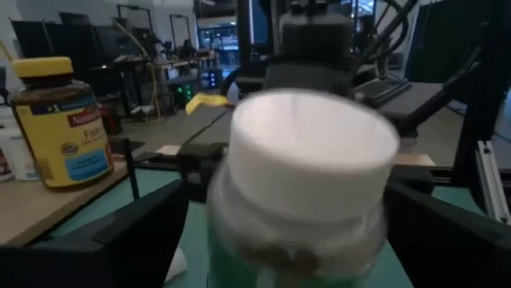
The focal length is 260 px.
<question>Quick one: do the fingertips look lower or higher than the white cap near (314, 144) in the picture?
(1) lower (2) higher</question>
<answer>1</answer>
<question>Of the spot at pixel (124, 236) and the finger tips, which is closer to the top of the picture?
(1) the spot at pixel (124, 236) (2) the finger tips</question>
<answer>2</answer>
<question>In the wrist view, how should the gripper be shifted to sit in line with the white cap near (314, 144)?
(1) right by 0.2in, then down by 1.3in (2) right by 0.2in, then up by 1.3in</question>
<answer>2</answer>
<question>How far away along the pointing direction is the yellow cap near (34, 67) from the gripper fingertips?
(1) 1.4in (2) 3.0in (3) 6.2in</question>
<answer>3</answer>
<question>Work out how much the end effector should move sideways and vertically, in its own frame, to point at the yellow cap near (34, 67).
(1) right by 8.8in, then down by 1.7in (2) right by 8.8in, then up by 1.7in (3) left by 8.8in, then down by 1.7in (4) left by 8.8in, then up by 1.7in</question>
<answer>4</answer>
